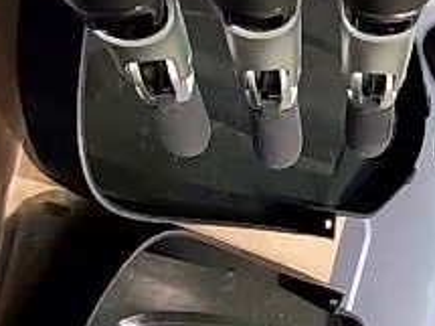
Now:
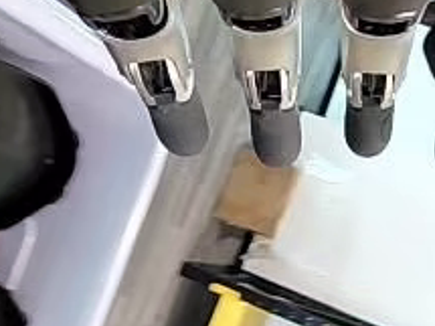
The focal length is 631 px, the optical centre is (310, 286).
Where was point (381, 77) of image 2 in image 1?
on the gripper
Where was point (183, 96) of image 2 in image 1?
on the gripper
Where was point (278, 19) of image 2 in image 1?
on the gripper
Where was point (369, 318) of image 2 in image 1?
out of view
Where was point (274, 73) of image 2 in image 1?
on the gripper
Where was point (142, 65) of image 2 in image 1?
on the gripper
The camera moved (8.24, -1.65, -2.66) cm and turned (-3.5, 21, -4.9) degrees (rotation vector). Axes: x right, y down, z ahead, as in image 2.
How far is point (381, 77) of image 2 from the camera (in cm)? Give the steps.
Same point in image 1: it moves with the camera, so can't triangulate
Estimated depth ≈ 15.5 cm
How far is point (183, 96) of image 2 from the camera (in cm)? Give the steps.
Same point in image 1: it moves with the camera, so can't triangulate
Estimated depth ≈ 15.5 cm
